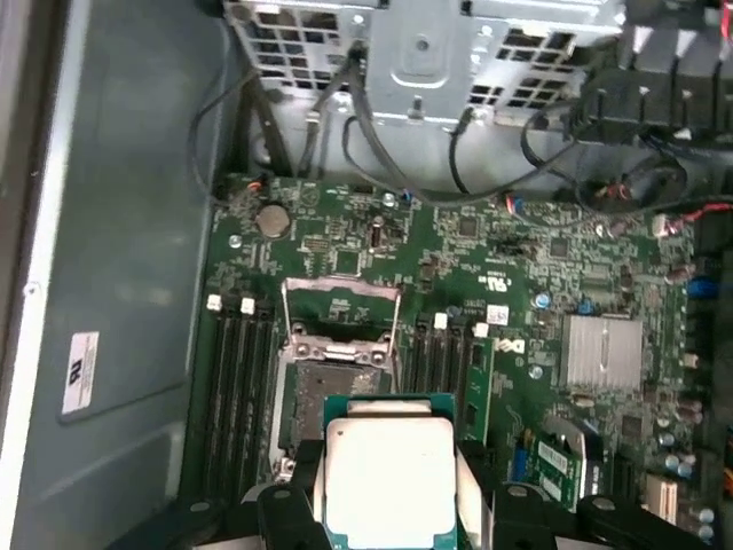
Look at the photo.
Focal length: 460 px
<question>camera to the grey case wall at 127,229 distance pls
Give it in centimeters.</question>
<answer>19.9 cm</answer>
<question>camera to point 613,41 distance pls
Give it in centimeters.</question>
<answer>22.1 cm</answer>
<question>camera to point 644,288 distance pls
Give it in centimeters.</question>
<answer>28.2 cm</answer>
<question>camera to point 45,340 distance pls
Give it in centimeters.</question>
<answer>15.4 cm</answer>
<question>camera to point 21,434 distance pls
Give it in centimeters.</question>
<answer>13.6 cm</answer>
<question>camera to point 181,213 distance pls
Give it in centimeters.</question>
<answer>25.1 cm</answer>
